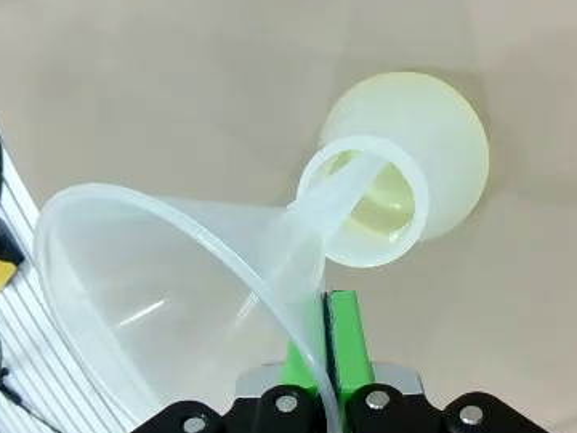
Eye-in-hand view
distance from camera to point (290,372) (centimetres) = 11.9
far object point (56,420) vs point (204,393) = point (56,420)
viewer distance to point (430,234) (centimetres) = 35.9
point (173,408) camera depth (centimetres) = 10.1
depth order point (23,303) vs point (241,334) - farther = point (23,303)
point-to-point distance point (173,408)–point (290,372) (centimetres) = 2.8
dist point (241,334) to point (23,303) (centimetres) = 64.4
